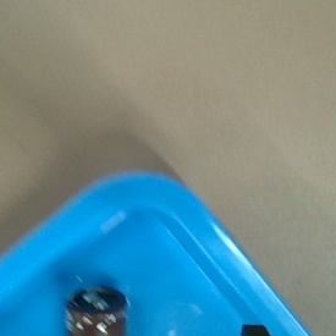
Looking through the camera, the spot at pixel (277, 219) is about 0.24 m away.
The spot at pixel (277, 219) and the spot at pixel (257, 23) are 0.09 m apart.
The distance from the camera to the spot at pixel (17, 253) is 0.20 m.
